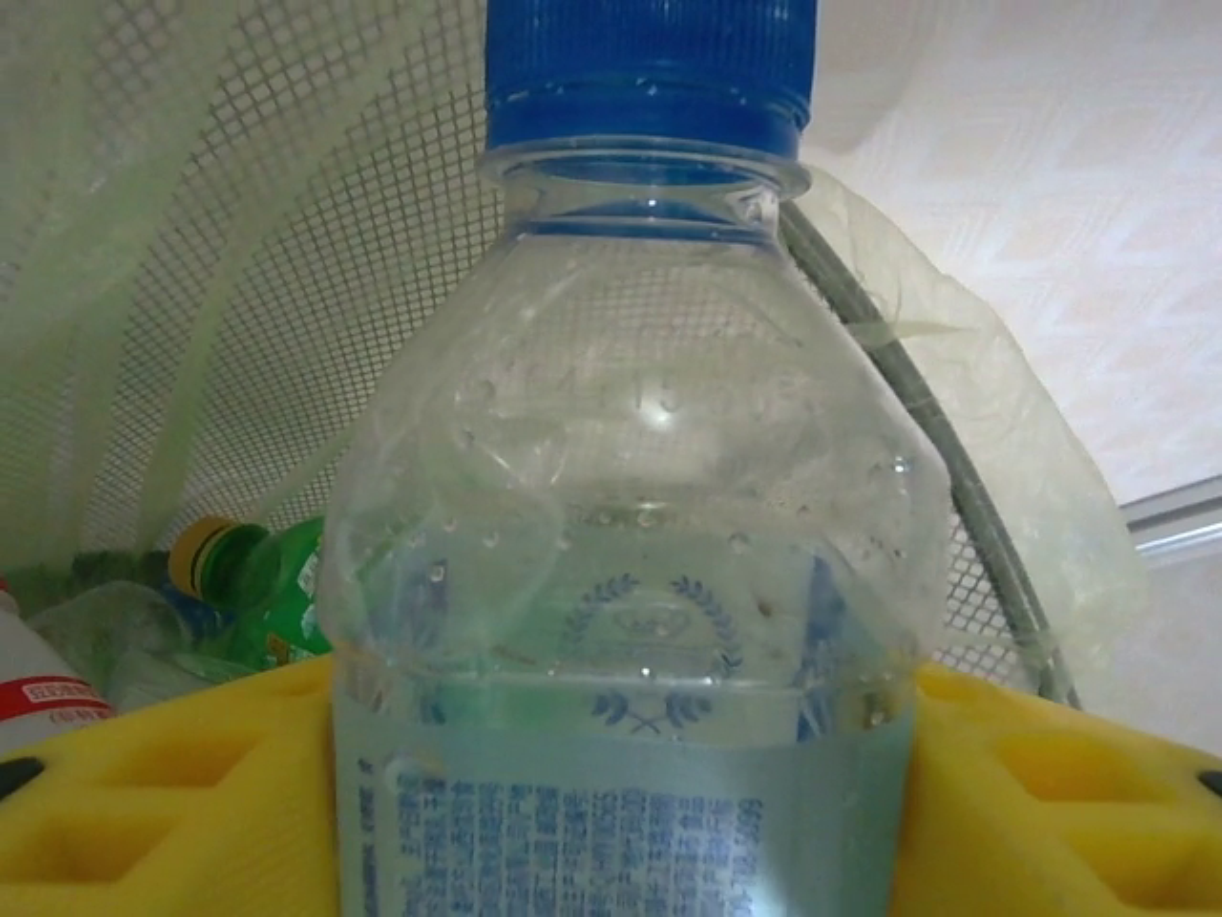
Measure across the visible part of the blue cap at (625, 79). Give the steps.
Real span ≈ 3.7 cm
Opposite edges: (485, 79), (812, 79)
Span in pixels = 812 − 485 = 327 px
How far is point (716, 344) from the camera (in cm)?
8.1
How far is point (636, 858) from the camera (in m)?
0.06
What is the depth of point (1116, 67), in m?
0.23
